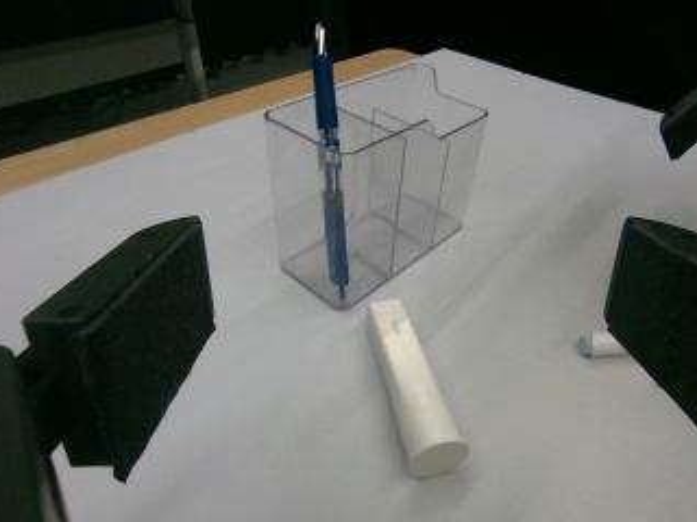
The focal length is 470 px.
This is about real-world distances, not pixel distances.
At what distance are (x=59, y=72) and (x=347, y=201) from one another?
67.24 inches

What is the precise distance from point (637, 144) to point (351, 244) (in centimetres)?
36.2

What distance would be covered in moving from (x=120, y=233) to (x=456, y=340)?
236 mm

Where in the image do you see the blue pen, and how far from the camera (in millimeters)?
[327,179], 224 millimeters

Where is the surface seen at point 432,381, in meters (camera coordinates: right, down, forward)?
(0.038, 0.055, 0.214)

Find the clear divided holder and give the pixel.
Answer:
(382, 196)

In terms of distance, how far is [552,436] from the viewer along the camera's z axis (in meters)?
0.216

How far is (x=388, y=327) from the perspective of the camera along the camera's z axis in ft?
0.789

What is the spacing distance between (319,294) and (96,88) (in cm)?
214.8

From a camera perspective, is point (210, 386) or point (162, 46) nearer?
point (210, 386)

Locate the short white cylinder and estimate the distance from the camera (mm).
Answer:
(414, 388), 209 mm

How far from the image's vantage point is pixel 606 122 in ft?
1.587

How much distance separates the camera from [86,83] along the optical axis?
1.627m

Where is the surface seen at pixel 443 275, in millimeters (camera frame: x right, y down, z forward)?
(61, 9, 302)

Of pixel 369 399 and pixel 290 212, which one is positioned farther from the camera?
pixel 290 212

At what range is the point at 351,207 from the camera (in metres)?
0.230

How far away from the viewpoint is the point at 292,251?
0.920ft

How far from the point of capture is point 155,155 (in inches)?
16.34

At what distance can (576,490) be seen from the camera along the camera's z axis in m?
0.196

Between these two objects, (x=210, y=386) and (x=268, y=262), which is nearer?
(x=210, y=386)
